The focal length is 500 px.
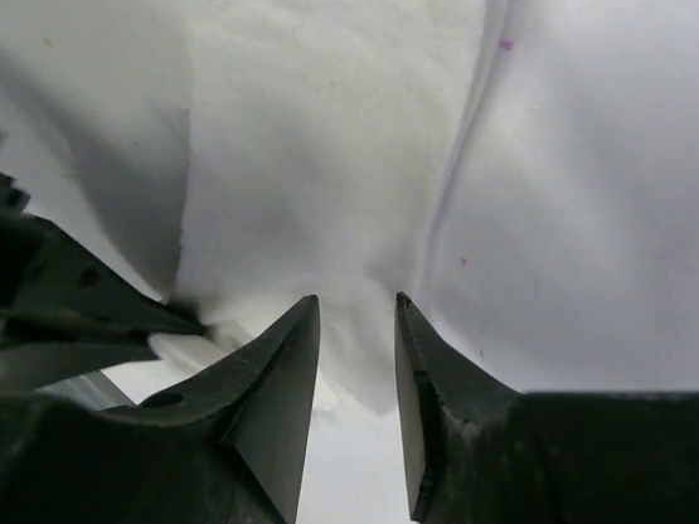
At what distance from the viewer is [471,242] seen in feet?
0.51

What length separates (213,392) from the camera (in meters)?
0.08

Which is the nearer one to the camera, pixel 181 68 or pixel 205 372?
pixel 205 372

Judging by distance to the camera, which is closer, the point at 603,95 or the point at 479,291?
the point at 603,95

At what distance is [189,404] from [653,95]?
121mm

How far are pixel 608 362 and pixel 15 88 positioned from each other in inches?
9.50

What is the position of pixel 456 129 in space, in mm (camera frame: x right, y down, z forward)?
(30, -38, 137)

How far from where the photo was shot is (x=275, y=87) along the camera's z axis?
152 millimetres

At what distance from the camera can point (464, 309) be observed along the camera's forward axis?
0.560ft

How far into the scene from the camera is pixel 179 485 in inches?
2.28

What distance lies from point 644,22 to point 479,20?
1.48 inches

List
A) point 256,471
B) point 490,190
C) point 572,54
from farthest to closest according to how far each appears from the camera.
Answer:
point 490,190, point 572,54, point 256,471

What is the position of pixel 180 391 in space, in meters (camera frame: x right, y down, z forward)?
(-0.027, 0.021, 0.083)

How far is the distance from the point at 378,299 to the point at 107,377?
201mm

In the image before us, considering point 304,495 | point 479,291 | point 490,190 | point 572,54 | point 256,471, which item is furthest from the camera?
point 304,495

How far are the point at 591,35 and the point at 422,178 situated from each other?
5.8 centimetres

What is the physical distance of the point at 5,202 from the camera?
0.16 meters

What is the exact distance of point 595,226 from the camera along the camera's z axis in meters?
0.14

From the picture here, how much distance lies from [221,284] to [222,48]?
9.6 centimetres

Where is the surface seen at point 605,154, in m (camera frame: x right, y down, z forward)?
(0.067, -0.028, 0.126)

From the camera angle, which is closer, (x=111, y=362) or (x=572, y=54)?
(x=572, y=54)

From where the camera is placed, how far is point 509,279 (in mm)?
157

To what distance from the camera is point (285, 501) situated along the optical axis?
10.7 cm
